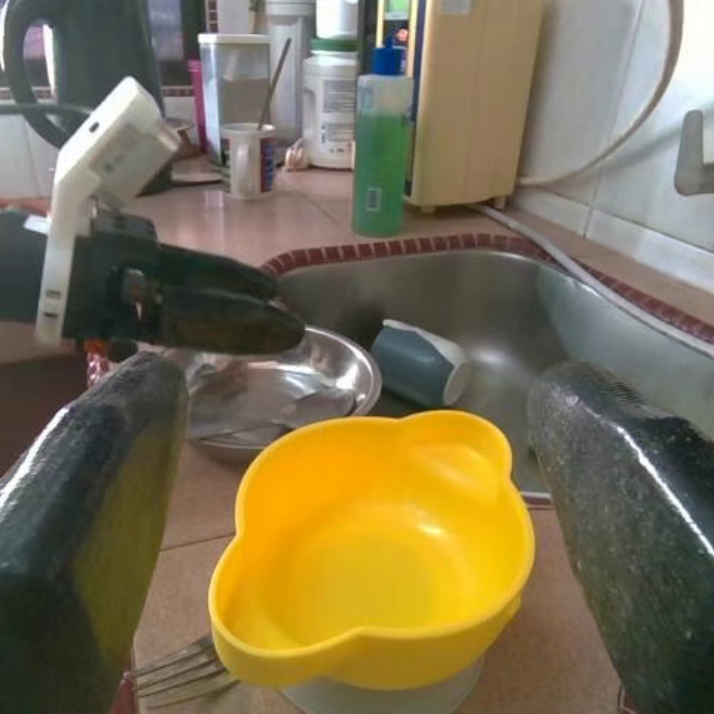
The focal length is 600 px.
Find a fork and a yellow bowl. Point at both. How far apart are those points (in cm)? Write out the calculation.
Fork: at (192, 673), depth ≈ 22.9 cm
Yellow bowl: at (374, 568), depth ≈ 24.8 cm
Offset across the image ≈ 7.9 cm
Depth offset = 24.8 − 22.9 = 1.9 cm
Distance = √(offset across the image² + depth offset²) = √(7.9² + 1.9²) = 8.1 cm
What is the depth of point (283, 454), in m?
0.251
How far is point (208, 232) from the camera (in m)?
0.713
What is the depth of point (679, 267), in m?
0.607
